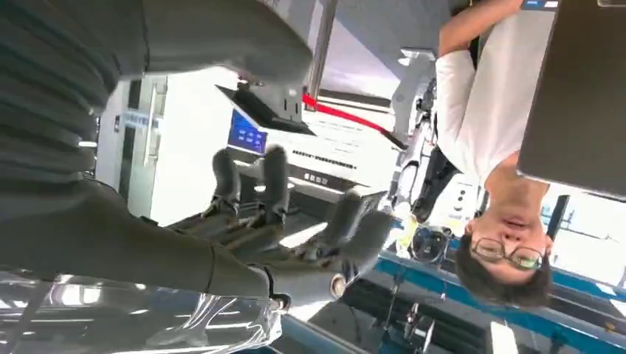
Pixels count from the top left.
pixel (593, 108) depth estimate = 0.189 meters
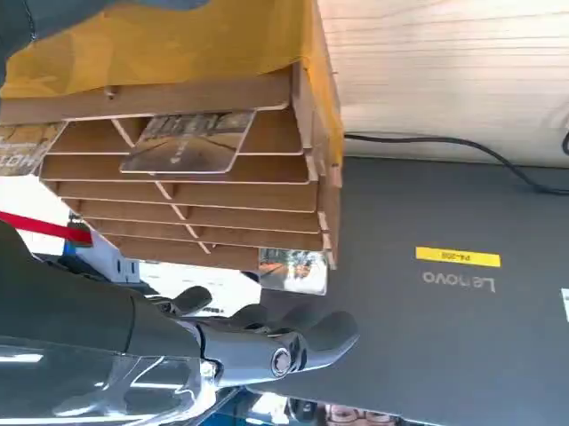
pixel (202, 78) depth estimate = 0.184 meters
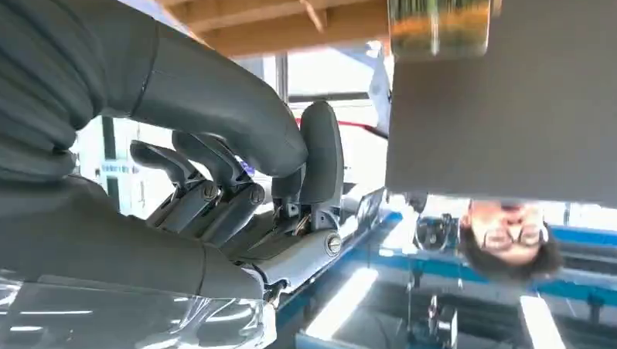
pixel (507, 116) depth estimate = 0.222 meters
